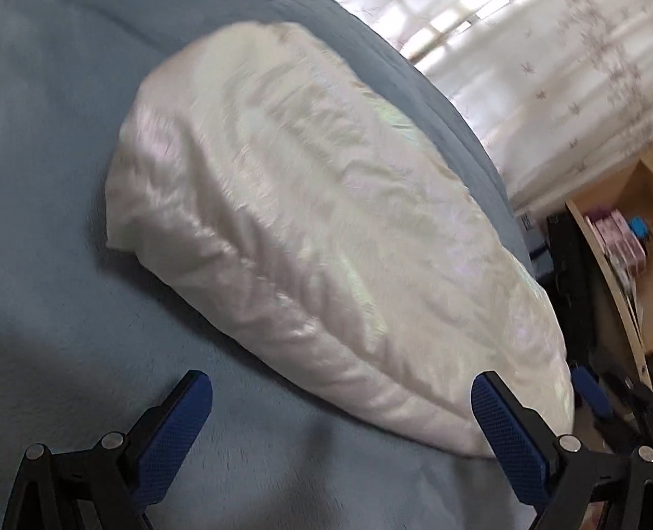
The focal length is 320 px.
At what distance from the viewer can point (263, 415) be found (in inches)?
5.50

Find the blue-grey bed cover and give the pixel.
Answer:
(28,192)

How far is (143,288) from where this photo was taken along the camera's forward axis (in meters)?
0.130

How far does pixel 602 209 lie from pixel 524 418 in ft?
5.204

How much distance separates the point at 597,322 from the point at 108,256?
1508 mm

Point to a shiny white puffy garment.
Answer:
(318, 234)

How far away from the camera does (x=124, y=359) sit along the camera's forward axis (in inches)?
4.29

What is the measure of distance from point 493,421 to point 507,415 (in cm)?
1.1

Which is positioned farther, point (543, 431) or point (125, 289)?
point (125, 289)

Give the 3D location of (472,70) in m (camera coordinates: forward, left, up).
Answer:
(1.052, -0.593, 0.825)

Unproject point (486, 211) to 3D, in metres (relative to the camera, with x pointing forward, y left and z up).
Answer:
(0.684, -0.377, 0.133)

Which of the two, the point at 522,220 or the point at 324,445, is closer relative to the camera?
the point at 324,445

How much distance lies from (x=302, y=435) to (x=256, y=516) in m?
0.050

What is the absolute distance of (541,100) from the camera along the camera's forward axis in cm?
102.3

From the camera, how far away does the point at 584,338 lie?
32.43 inches

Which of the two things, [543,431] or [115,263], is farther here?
[115,263]

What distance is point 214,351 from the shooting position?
14.0 centimetres

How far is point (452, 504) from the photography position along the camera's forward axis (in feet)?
0.619

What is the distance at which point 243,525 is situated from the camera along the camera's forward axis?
10.1 centimetres
